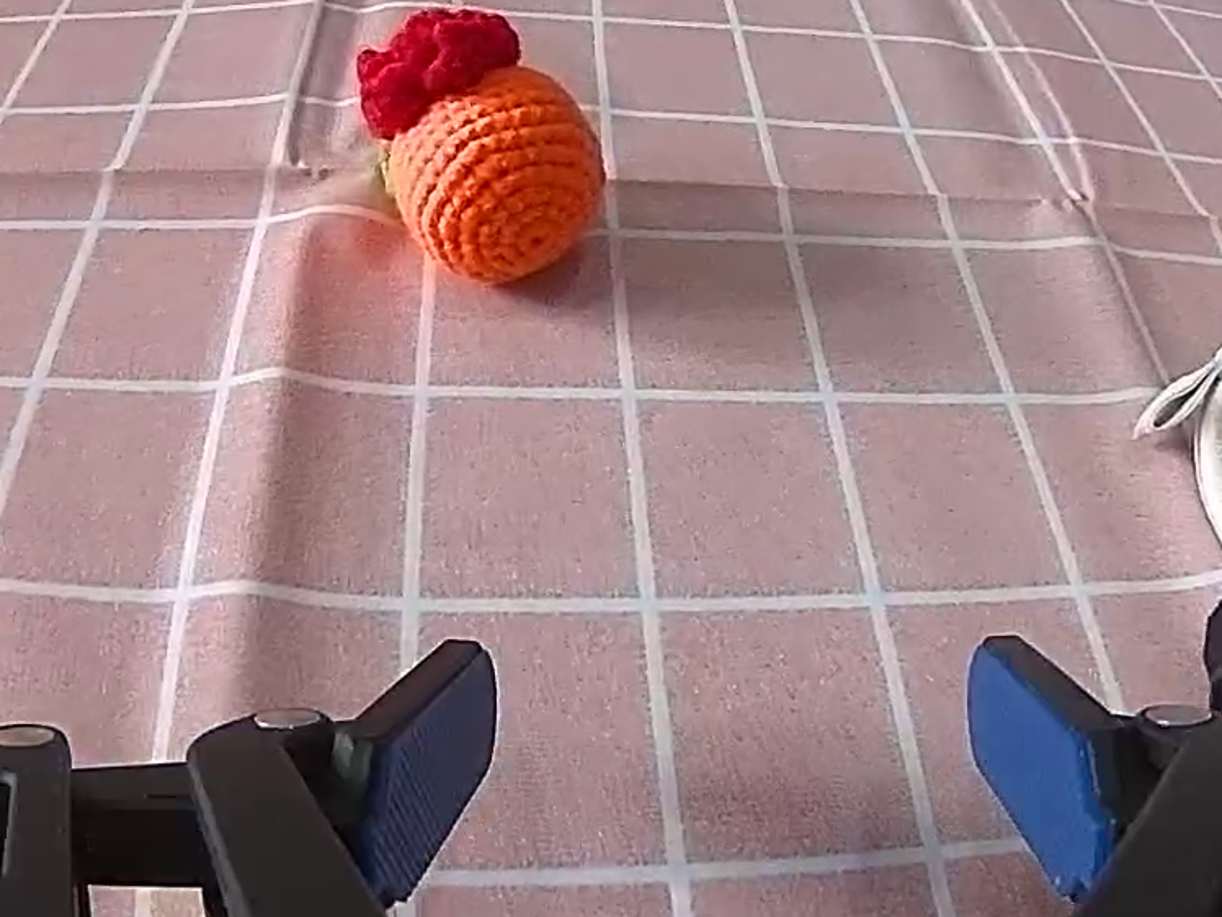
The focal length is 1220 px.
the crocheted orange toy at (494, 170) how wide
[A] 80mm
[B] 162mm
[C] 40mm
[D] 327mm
C
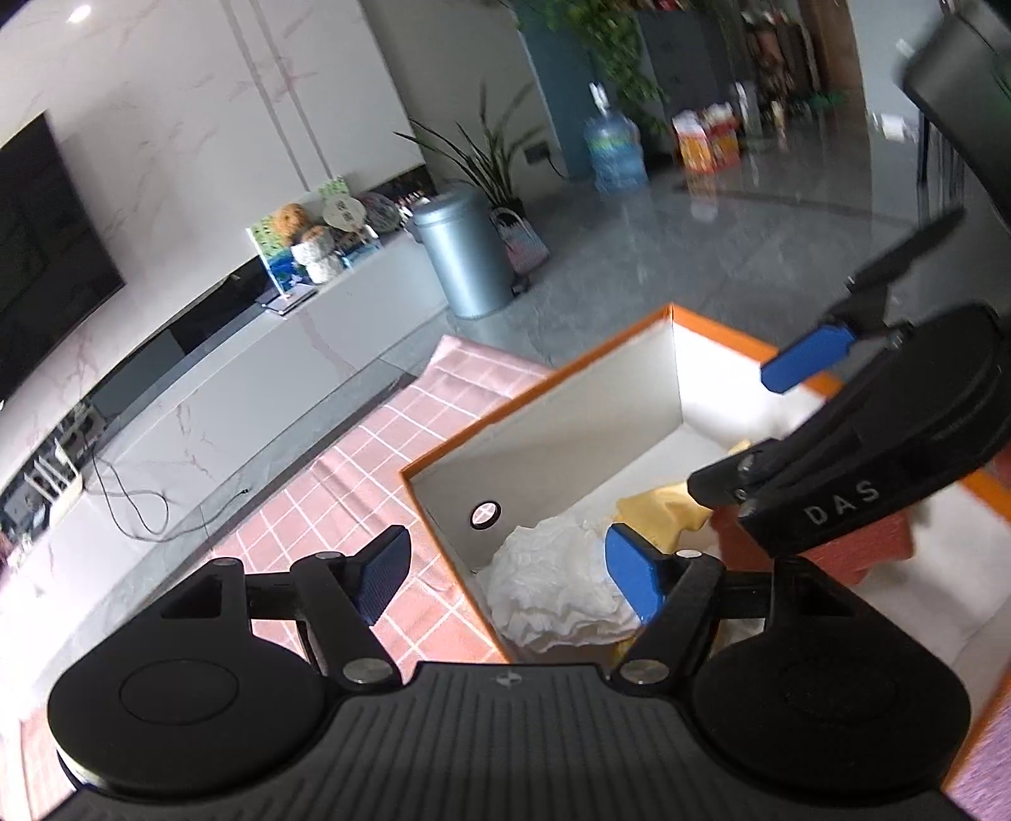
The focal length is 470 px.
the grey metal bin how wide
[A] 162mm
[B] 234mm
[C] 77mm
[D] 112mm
B
